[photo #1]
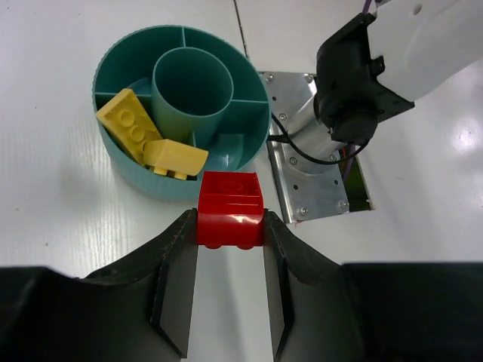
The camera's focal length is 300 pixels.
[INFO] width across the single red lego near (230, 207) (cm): 3
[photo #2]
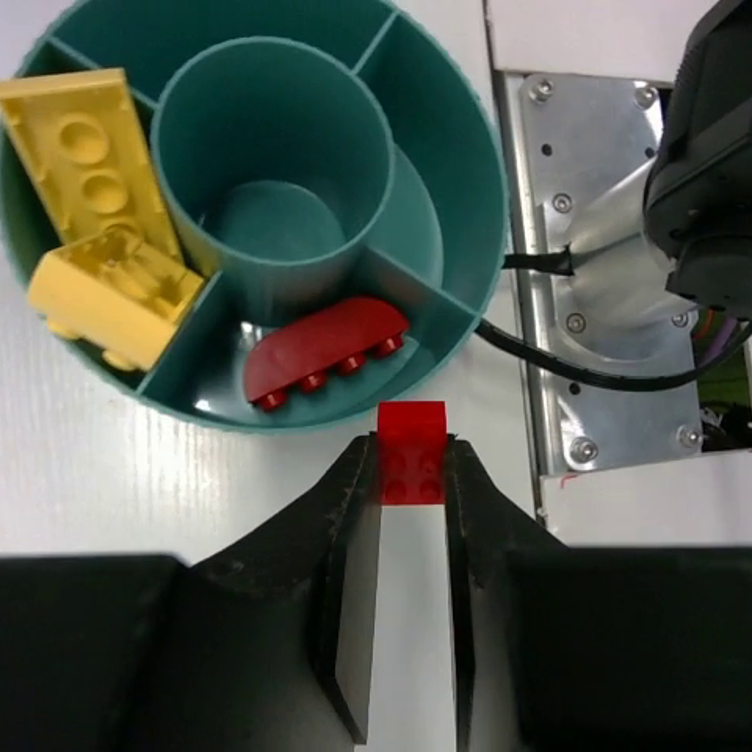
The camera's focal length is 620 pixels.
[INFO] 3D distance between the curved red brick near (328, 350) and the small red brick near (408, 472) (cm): 8
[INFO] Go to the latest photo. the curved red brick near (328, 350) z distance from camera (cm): 22
